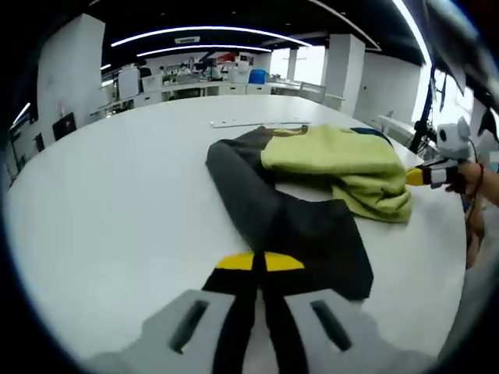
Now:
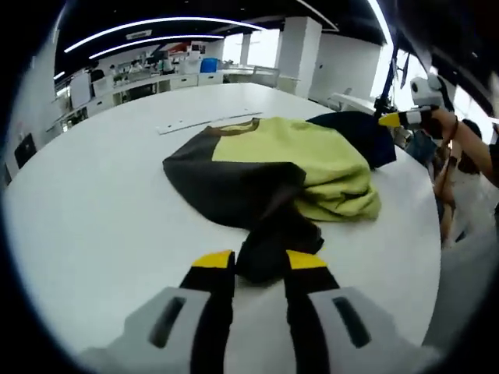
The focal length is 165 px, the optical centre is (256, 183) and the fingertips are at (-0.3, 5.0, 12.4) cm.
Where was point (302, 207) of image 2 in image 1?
[344, 198]
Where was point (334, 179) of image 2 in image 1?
[374, 172]
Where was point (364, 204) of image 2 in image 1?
[401, 202]
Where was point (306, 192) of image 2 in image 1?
[348, 183]
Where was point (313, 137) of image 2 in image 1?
[358, 143]
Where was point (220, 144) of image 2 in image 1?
[271, 142]
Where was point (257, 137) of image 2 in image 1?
[306, 139]
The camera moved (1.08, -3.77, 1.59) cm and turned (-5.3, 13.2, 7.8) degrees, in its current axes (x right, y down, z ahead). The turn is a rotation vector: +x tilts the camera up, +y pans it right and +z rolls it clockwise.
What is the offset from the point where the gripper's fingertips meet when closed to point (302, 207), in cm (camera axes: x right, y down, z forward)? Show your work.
Match in image 1: (344, 198)
Lens distortion: small
Without the rotation = (344, 198) rotated by (5.3, -13.2, -7.8) degrees = (300, 173)
Shift in y = 173 - 207 = -34 px
Pixels from centre = 173 - 183 = -10 px
Depth = (focal length * move down - pixels from centre * move ahead) / shift = (165 * (-3.77) - (-10) * 1.59) / (-34) = (-622.05 - (-15.9)) / (-34) = -606.15 / (-34) = 17.8 cm
Right of the camera ~ 5.2 cm
Down from the camera ~ 2.7 cm
From the fingertips = (right, down, depth) - fingertips = (5.2, 2.7, 17.8) - (-0.3, 5.0, 12.4) = (5.5, -2.3, 5.4) cm
Between the fingers? no
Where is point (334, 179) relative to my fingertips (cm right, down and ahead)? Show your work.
Match in image 1: (374, 172)
Lens distortion: too large to triangulate
Depth by eye ~ 18.0 cm
Right of the camera ~ 9.2 cm
Down from the camera ~ -0.5 cm
From the fingertips = (right, down, depth) - fingertips = (9.2, -0.5, 18.0) - (-0.3, 5.0, 12.4) = (9.5, -5.5, 5.6) cm
Between the fingers? no
